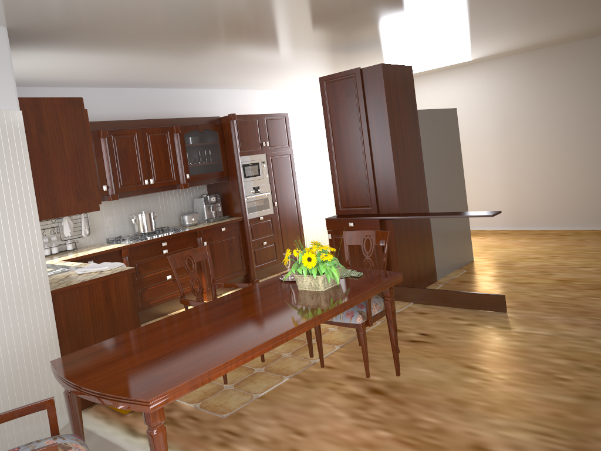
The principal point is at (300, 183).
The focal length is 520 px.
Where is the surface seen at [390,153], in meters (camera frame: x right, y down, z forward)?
(0.83, -0.28, 4.80)

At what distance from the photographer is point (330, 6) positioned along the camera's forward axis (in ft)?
11.7

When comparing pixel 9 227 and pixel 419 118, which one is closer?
pixel 9 227

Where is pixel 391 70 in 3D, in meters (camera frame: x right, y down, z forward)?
(0.85, -1.06, 4.86)

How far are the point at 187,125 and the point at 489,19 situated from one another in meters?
3.29

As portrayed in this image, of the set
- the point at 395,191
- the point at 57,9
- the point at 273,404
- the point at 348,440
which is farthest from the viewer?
the point at 395,191

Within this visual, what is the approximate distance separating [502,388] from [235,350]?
179 cm

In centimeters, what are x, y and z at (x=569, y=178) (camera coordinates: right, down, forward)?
(358, -7, 692)

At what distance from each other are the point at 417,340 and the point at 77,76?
375 centimetres

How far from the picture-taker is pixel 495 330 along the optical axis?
150 inches

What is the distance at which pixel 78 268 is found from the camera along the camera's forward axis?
373cm

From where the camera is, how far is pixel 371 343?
12.7 ft

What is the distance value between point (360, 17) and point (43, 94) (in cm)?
322

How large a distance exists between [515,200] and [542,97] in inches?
58.3

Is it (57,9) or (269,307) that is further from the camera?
(57,9)

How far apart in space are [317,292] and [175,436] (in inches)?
47.1

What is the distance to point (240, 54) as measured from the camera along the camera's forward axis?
4803 mm

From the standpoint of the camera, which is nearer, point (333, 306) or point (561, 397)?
point (333, 306)

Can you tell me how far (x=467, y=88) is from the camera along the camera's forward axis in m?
7.67

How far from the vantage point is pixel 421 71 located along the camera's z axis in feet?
25.1

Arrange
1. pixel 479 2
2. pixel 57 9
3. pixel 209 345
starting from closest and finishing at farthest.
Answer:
1. pixel 209 345
2. pixel 57 9
3. pixel 479 2

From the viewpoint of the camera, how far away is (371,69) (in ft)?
15.8

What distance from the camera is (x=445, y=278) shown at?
536 cm
